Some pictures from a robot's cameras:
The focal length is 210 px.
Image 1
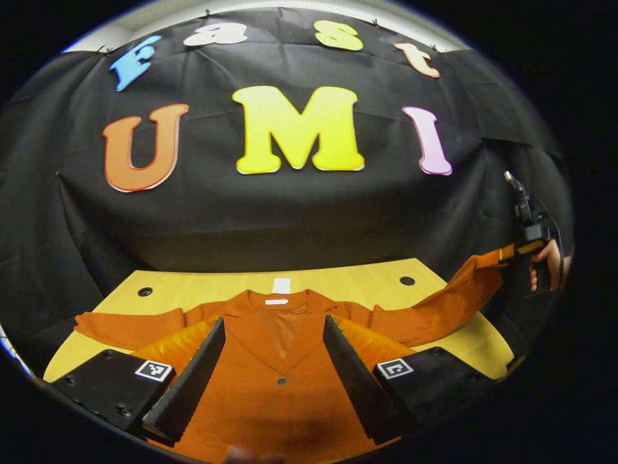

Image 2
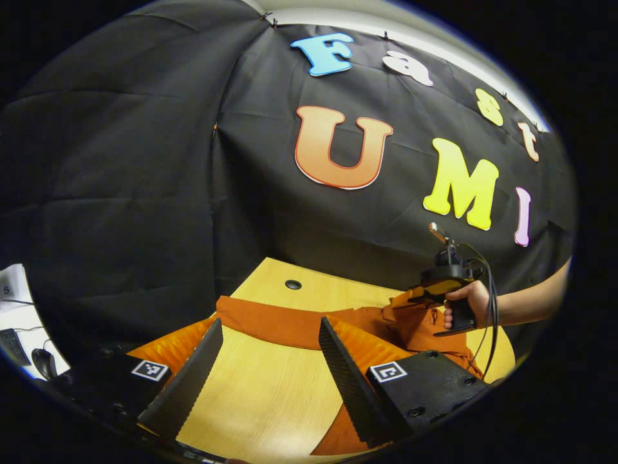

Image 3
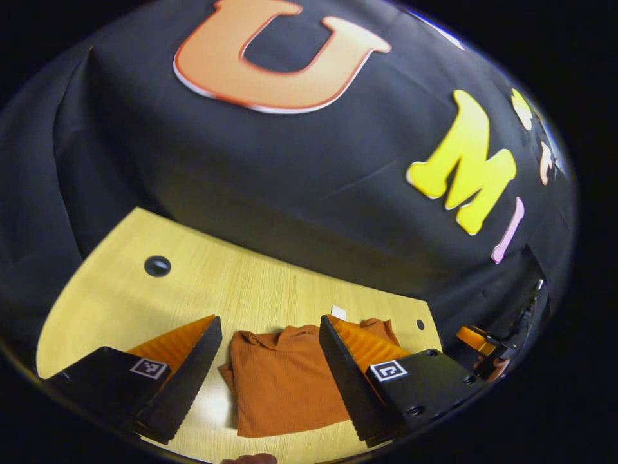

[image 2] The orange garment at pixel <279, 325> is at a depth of 40.5 centimeters.
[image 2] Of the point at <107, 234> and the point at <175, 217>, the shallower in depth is the point at <107, 234>.
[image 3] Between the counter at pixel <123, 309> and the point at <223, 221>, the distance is 29.6 centimeters.
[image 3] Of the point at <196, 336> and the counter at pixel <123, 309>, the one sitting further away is the counter at pixel <123, 309>.
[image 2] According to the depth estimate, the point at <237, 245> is 74.7 centimeters from the camera.
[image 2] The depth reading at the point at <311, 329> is 41.4 centimeters.
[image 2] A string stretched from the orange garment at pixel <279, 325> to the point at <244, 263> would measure 43.0 centimeters.
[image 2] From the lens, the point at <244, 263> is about 77.7 centimeters away.
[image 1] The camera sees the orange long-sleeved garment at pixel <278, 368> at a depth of 28.0 centimeters.
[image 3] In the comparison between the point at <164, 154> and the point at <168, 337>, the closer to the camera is the point at <168, 337>.
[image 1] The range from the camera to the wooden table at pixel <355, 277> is 62.0 centimeters.
